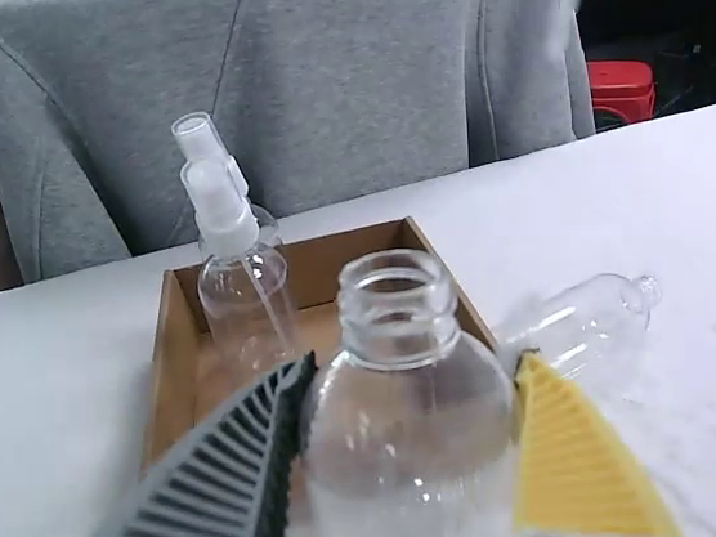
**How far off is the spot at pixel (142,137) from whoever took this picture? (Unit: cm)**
around 46.0 cm

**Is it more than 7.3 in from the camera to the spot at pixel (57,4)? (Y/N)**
Y

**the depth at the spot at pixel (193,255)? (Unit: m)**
around 0.517 m

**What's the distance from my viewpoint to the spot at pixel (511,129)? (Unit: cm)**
around 54.1 cm

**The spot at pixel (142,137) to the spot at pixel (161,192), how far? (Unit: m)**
around 0.050 m

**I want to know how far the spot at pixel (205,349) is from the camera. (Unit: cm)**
around 39.7 cm

